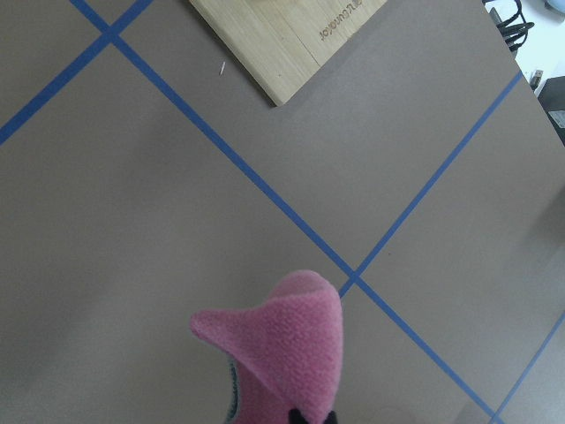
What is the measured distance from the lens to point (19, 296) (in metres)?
0.392

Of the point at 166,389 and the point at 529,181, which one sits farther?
the point at 529,181

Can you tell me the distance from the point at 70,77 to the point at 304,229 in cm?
29.3

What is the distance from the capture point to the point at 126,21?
39.6cm

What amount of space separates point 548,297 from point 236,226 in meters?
0.575

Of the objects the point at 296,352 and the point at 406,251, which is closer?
the point at 296,352

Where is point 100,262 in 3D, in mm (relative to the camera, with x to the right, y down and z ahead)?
(-185, 49, 416)

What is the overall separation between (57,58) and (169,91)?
10.2cm

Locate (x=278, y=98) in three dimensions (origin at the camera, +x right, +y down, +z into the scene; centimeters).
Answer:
(-0.5, -12.8, 45.4)

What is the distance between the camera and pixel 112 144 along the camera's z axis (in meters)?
0.406

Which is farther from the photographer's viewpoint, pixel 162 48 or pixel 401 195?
pixel 401 195

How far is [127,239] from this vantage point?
0.423 meters

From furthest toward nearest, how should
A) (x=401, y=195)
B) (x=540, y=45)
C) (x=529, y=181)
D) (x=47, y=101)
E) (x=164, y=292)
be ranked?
(x=540, y=45) > (x=529, y=181) > (x=401, y=195) > (x=164, y=292) > (x=47, y=101)

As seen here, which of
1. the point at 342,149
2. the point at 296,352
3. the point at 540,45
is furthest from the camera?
the point at 540,45

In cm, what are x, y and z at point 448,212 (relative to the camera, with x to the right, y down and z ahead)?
(23.8, -0.3, 58.8)

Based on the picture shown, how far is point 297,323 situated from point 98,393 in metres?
0.376

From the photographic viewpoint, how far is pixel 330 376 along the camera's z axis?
0.491 feet

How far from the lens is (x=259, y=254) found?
1.583ft

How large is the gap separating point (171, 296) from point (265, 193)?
155 millimetres

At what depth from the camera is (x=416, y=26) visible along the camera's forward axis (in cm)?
52.5

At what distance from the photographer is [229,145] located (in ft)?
1.480

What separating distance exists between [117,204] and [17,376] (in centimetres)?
19.4

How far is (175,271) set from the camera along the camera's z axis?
1.465ft
